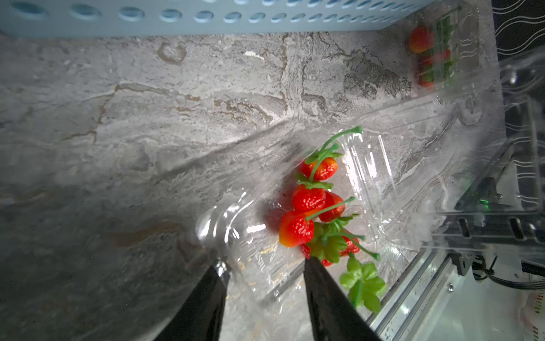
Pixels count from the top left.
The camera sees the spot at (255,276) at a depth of 13 cm.
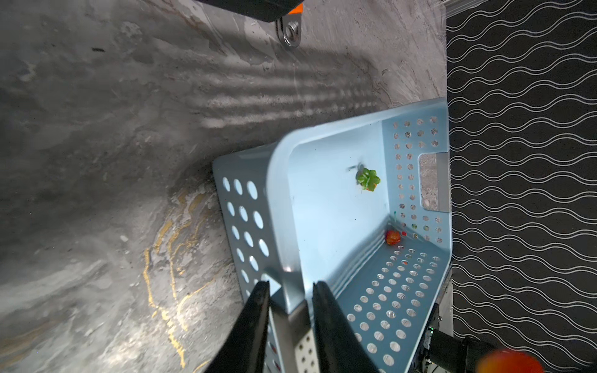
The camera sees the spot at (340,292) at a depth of 26 cm.
